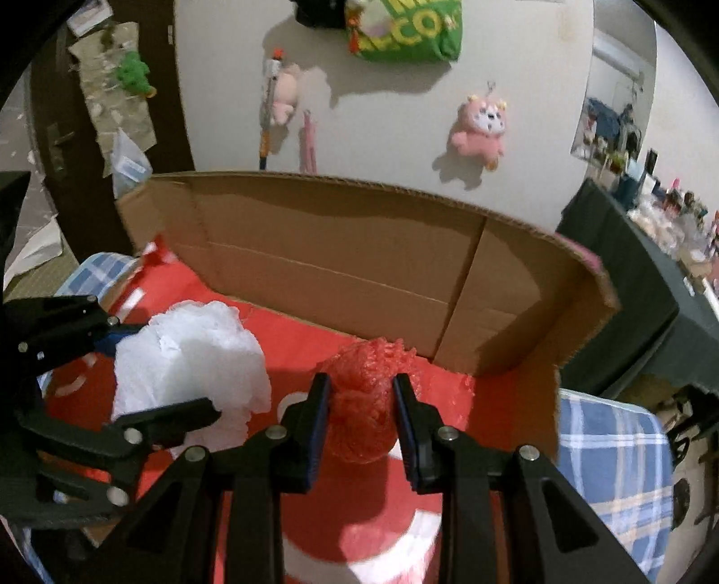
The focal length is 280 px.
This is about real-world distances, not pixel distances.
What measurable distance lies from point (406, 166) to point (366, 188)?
3.093 ft

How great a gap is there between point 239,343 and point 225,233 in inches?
4.46

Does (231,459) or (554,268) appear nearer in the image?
(231,459)

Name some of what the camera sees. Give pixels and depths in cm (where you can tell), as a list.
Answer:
- red mesh bath sponge [366, 404]
- green bag [404, 32]
- blue checked cloth [606, 454]
- white sponge [193, 359]: 10.8 cm

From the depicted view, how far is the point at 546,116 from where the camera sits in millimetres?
577

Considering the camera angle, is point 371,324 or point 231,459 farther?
point 371,324

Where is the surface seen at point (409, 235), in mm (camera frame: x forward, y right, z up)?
(145, 27, 42)

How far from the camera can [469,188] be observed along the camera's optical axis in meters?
0.897

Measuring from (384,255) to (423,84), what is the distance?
2.951ft

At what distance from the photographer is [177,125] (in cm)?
93.5

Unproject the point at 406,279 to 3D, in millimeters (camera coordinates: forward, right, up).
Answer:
(168, 29, 20)

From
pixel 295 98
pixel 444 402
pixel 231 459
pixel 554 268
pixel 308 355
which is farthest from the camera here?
pixel 295 98

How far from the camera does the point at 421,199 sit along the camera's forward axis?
12.7 cm

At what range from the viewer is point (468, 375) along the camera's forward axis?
8.37 inches

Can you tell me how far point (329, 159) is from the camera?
0.991 m

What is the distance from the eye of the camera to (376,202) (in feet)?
0.450

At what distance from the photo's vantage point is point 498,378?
0.199 meters

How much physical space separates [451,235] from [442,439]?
0.102 meters
